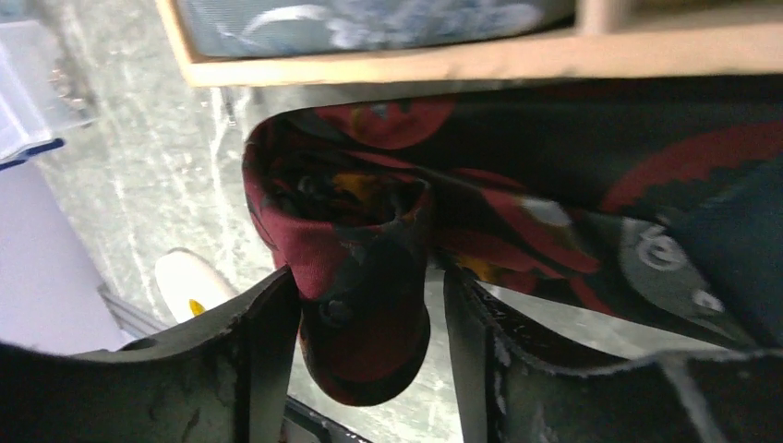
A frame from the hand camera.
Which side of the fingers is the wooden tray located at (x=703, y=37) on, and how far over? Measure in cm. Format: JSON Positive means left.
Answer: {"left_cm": -4.9}
